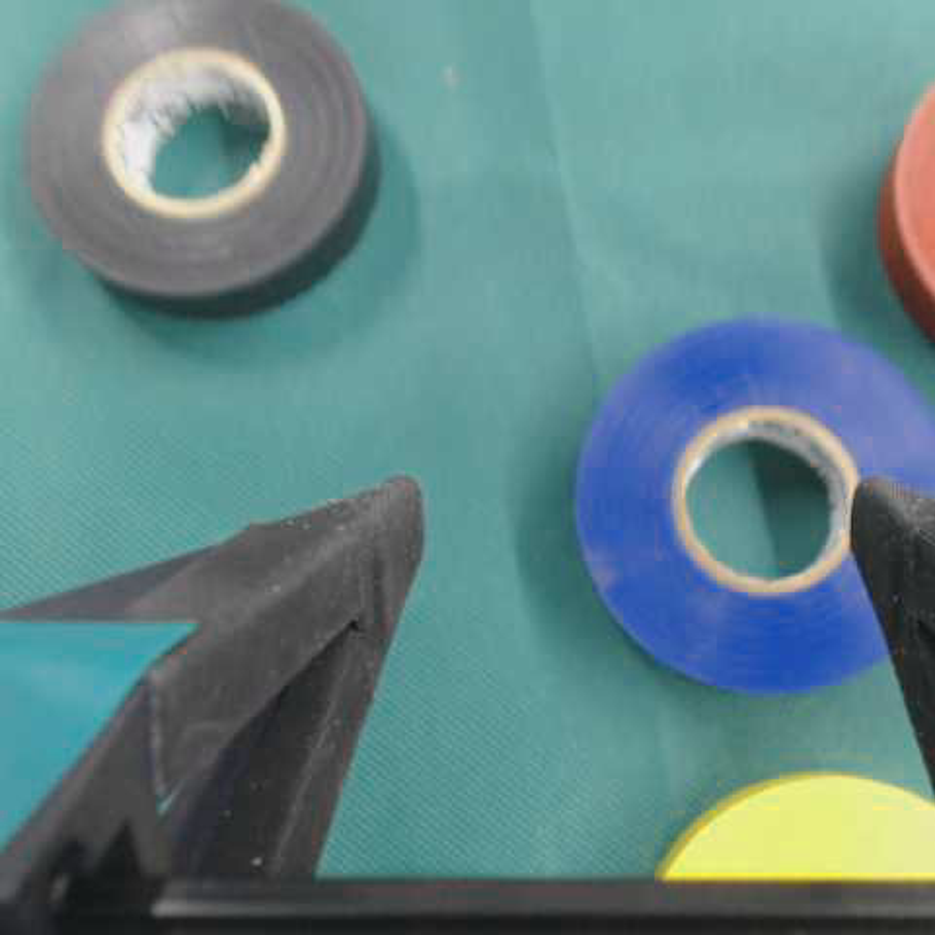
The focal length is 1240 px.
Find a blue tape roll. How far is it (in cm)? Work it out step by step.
Location: (803, 388)
Edges: (681, 671), (829, 329)
Apparent size = √((829 − 681)² + (671 − 329)²) = 373 px
Physical size ≈ 7.3 cm
Depth = focal length × physical size / apparent size = 1240 × 7.3 / 373 = 24.3 cm
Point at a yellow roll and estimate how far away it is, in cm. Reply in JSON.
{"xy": [807, 826], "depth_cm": 22.9}
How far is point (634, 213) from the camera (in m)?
0.27
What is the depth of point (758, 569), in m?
0.26
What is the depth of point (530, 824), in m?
0.24
